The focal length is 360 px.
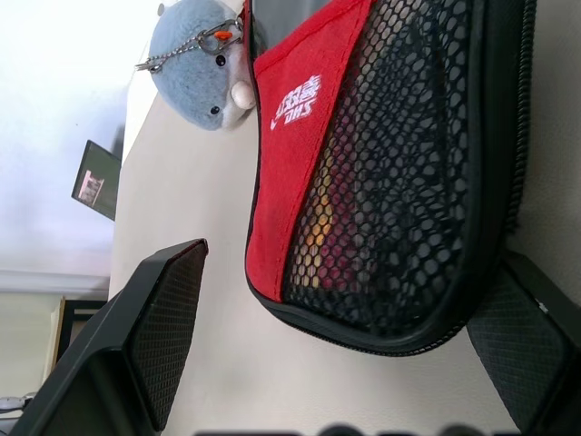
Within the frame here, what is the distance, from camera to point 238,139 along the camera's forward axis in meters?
0.294

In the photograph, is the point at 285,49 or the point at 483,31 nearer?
the point at 483,31

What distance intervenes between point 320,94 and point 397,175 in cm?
6.2

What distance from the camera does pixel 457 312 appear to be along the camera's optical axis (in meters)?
0.080

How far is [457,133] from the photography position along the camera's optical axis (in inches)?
3.11

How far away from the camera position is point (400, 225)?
87 millimetres

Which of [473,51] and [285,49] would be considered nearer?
[473,51]

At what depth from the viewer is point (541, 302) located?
0.067m

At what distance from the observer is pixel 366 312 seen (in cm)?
9.1

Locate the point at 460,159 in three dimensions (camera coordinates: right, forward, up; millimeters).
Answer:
(38, 78, 13)

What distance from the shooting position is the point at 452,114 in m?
0.081

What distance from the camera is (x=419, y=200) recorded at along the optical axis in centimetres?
8.4

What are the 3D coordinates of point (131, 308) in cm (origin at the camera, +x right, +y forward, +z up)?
(-2.9, 6.6, -1.7)

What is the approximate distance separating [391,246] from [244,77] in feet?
0.684

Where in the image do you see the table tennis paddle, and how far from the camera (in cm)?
(320, 227), 12.1 cm

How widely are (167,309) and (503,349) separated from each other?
0.072 meters

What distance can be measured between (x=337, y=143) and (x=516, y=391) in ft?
0.276

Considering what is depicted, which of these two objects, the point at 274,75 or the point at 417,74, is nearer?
the point at 417,74
